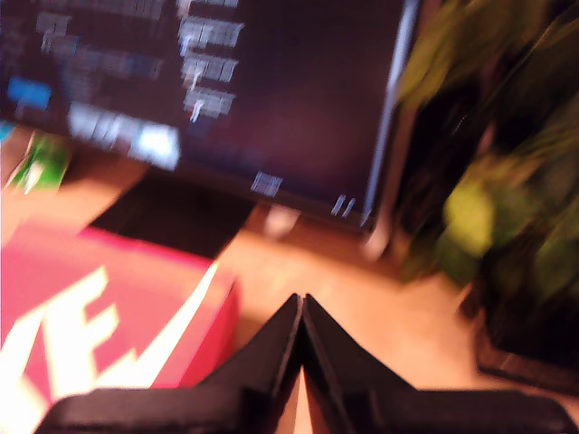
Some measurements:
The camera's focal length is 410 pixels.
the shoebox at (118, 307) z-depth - 326 millimeters
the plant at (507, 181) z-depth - 316 millimeters
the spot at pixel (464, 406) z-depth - 54 millimeters
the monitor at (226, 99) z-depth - 378 millimeters
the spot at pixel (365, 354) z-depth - 91 millimeters
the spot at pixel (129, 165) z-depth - 650 millimeters
